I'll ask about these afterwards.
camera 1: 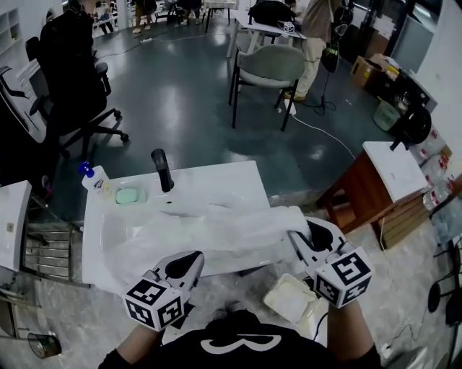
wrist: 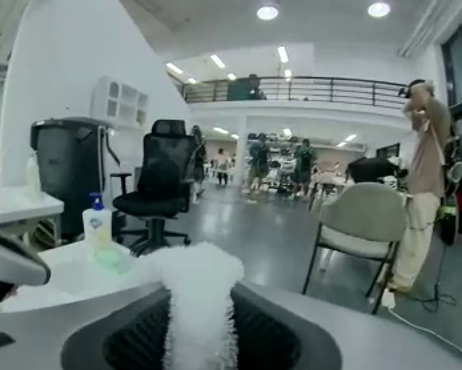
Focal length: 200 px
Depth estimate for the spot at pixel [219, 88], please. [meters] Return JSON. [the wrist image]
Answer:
{"estimate_m": 6.77}
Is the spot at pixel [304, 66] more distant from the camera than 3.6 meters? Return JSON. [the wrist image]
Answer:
{"estimate": true}
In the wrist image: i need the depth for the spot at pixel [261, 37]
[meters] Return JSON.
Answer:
{"estimate_m": 5.71}
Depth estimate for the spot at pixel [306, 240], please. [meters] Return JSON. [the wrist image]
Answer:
{"estimate_m": 2.37}
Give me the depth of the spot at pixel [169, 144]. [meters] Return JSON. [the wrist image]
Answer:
{"estimate_m": 1.78}
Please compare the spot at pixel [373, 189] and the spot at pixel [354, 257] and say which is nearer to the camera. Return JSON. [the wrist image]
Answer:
{"estimate": "spot at pixel [373, 189]"}
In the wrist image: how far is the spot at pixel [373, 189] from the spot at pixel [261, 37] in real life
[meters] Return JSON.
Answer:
{"estimate_m": 6.85}
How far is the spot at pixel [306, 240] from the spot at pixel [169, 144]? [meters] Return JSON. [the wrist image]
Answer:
{"estimate_m": 1.92}
